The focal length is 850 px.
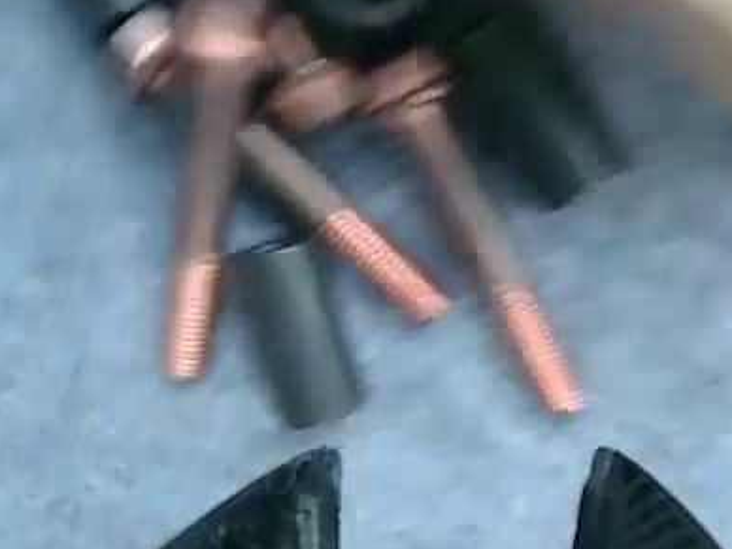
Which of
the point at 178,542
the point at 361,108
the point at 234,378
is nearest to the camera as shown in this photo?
the point at 178,542

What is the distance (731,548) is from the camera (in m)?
0.172

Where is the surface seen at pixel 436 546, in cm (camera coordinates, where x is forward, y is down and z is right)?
(17.6, 5.7, 1.5)

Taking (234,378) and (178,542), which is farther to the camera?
(234,378)

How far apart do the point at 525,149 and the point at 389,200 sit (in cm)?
3.0

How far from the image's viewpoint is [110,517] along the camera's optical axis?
0.592 feet

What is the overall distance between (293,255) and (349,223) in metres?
0.013

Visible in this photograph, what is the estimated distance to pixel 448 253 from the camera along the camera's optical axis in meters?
0.165

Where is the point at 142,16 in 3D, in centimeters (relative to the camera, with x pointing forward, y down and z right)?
(14.8, -4.3, -3.7)

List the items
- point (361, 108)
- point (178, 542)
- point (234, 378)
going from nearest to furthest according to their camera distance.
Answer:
point (178, 542) → point (361, 108) → point (234, 378)

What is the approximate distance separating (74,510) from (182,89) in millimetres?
92

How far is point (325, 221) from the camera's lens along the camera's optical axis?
15.7 centimetres

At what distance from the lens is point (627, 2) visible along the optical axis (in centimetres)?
12.9

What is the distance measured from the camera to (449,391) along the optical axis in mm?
170

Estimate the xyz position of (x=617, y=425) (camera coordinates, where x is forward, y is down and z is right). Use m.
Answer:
(0.169, 0.031, 0.051)

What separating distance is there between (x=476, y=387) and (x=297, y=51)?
0.239ft

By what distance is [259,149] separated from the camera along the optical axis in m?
0.155

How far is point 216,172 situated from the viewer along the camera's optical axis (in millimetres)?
151

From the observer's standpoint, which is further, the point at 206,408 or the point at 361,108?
the point at 206,408

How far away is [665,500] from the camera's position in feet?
0.370

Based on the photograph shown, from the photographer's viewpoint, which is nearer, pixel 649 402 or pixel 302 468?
pixel 302 468

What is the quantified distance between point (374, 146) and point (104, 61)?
0.172 ft
